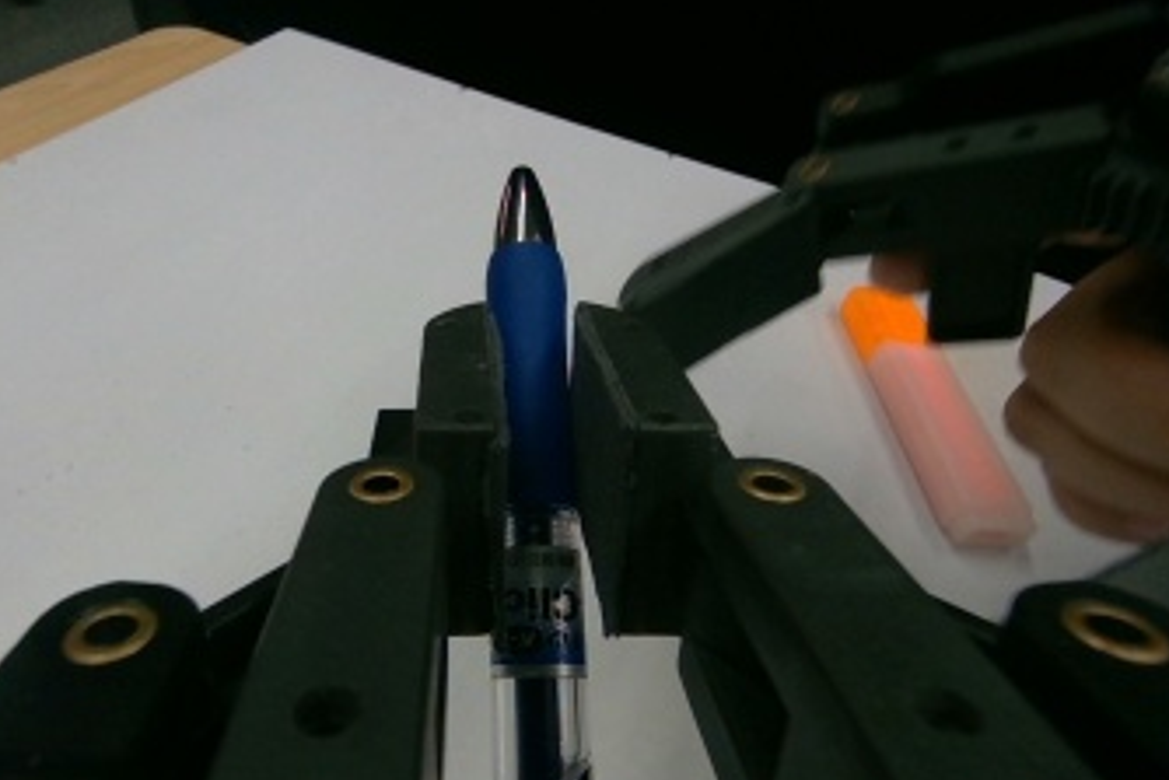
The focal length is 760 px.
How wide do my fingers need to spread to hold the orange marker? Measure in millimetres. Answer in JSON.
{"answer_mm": 27}
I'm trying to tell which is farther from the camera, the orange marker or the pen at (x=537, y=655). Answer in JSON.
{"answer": "orange marker"}
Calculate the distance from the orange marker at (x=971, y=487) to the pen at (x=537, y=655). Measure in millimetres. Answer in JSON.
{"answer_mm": 215}
